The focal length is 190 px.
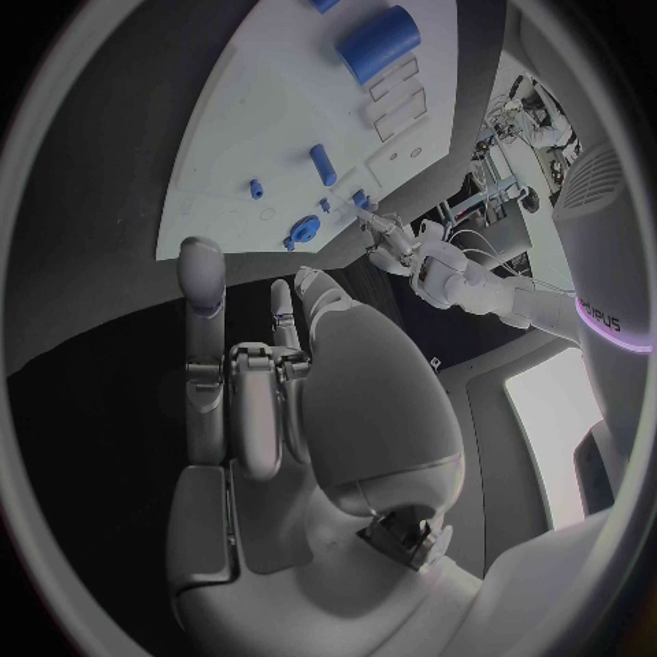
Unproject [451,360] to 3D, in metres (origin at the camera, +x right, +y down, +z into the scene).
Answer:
(1.885, 0.387, 2.330)

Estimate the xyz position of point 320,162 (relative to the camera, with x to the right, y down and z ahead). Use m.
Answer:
(-0.003, -0.138, 0.162)

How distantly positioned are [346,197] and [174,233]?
277 millimetres

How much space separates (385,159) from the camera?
0.233m

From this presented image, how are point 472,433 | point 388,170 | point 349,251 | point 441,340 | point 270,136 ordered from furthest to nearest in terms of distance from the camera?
point 441,340 > point 472,433 > point 349,251 > point 388,170 > point 270,136

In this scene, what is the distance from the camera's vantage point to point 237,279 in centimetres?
39.6

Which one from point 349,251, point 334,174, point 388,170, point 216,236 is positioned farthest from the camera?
point 349,251

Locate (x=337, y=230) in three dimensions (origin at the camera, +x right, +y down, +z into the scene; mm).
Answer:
(35, -196, 437)

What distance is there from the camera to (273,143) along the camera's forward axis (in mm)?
135

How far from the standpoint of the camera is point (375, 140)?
0.198 metres

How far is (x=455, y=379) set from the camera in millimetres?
2017

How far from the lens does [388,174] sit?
0.281m

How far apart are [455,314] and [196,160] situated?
3.034 metres

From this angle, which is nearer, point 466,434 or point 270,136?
point 270,136

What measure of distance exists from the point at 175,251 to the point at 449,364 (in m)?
3.029

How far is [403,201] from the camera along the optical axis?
454mm

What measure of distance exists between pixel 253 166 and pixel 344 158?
12.8 centimetres

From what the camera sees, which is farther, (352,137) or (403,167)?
(403,167)

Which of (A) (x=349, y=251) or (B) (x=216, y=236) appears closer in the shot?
(B) (x=216, y=236)

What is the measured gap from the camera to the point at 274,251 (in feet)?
1.196

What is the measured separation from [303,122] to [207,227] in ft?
0.516

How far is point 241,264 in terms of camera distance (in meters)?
0.348

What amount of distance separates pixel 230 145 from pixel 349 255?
2.191 feet
